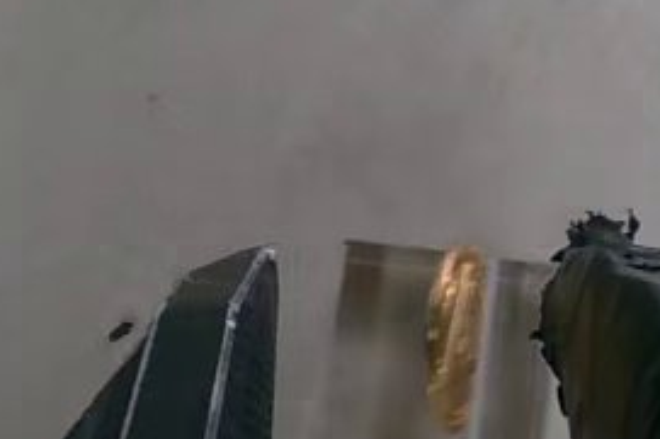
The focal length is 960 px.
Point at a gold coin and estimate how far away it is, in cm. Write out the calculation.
Pixel: (454, 328)
Edges: (446, 427), (459, 246)
Size in pixels = sqrt((459 - 446)**2 + (427 - 246)**2) = 181 px
True size ~ 2.5 cm
Depth = focal length * true size / size in pixels = 960 * 2.5 / 181 = 13.3 cm
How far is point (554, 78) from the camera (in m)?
0.150
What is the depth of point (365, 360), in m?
0.135
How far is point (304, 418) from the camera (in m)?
0.133
